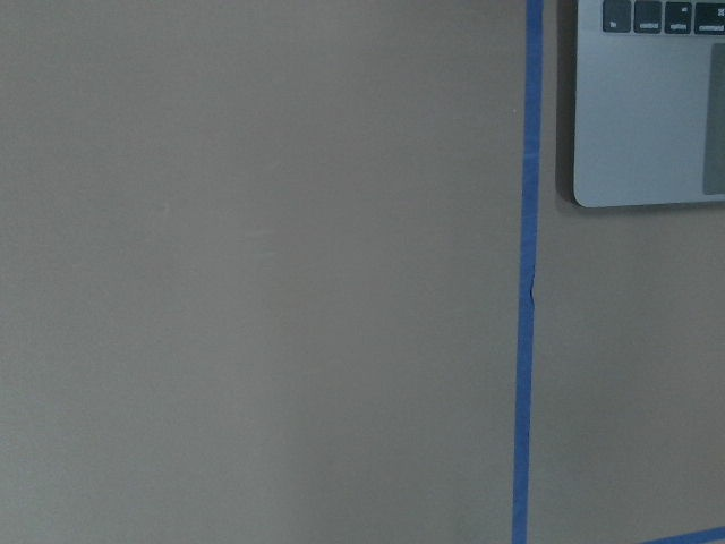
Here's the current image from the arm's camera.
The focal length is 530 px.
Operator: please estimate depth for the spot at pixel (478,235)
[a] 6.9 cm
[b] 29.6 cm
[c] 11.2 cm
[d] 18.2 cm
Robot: [b]
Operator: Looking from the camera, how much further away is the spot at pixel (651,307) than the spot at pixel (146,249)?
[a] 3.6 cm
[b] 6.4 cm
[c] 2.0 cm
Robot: [b]
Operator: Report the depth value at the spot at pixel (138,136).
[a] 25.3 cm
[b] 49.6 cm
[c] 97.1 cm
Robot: [a]
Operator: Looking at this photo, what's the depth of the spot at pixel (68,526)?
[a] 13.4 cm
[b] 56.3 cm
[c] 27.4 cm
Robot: [c]
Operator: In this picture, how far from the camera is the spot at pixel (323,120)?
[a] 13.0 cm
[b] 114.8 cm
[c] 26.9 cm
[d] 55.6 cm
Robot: [c]
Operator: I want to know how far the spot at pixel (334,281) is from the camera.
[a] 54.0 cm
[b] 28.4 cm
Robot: [b]
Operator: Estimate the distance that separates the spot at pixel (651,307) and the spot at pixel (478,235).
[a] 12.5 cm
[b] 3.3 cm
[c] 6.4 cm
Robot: [a]
